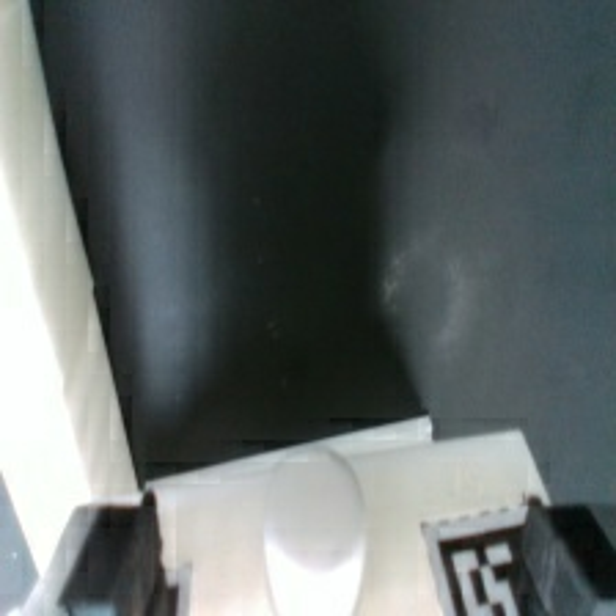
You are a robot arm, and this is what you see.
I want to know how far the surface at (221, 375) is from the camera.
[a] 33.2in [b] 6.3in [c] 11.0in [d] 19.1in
[b] 6.3in
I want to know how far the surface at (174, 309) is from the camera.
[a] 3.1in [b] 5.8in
[b] 5.8in
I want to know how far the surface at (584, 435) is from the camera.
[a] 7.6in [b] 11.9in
[a] 7.6in
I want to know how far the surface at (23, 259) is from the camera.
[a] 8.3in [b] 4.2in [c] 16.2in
[b] 4.2in
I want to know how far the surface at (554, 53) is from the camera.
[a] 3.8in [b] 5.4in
[b] 5.4in
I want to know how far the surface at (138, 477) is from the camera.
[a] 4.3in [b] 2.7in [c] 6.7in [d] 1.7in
[c] 6.7in
